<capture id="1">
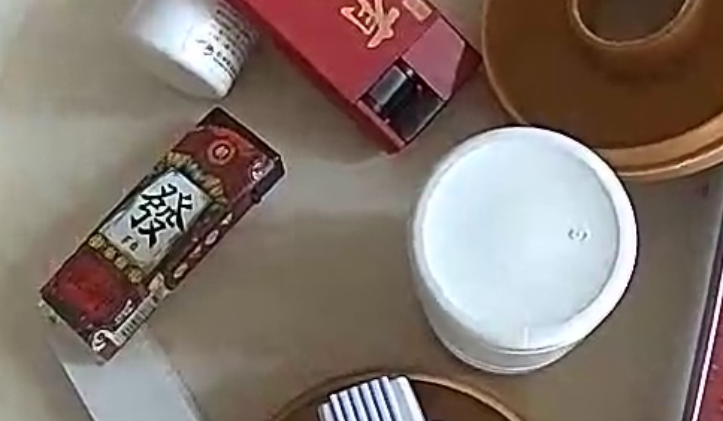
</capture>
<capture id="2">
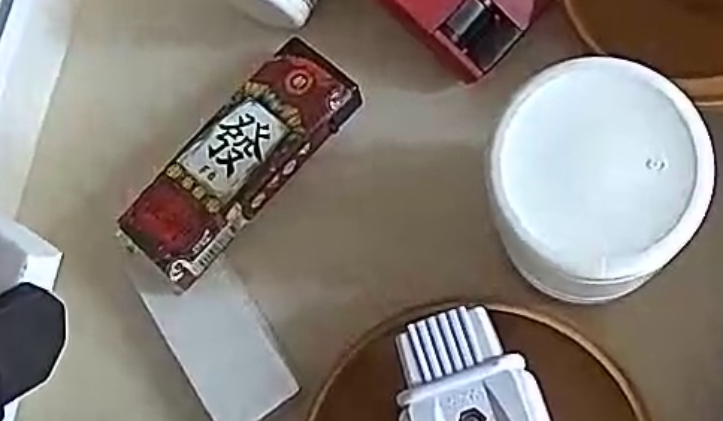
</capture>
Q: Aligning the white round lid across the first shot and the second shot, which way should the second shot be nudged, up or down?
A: Down.
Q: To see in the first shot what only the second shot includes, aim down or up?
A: Down.
